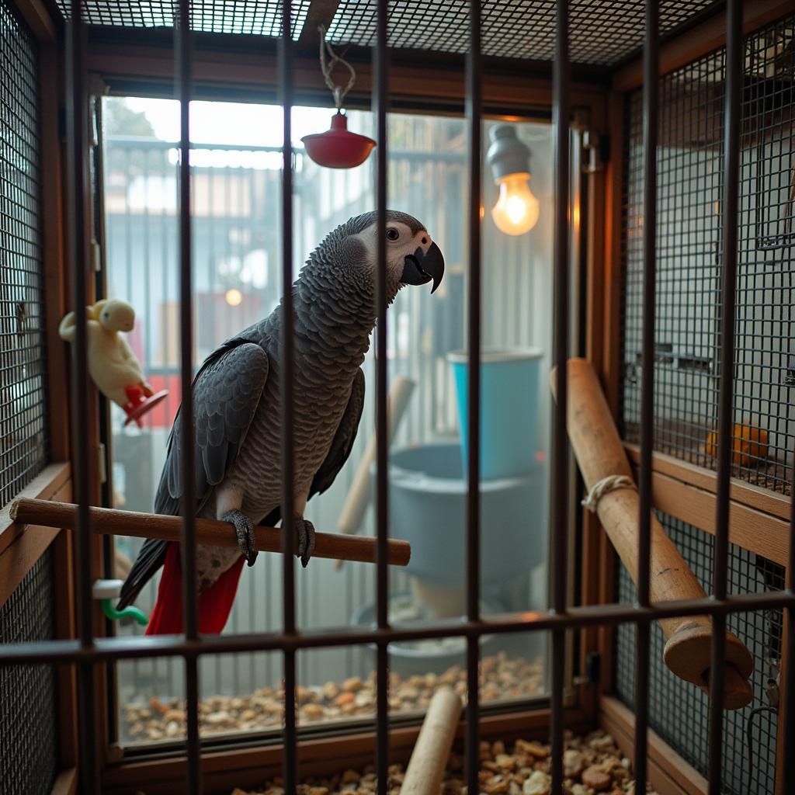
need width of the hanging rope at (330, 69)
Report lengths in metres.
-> 0.022 m.
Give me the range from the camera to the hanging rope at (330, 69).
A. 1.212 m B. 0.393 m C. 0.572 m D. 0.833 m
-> D. 0.833 m
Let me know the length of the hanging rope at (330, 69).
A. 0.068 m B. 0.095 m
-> A. 0.068 m
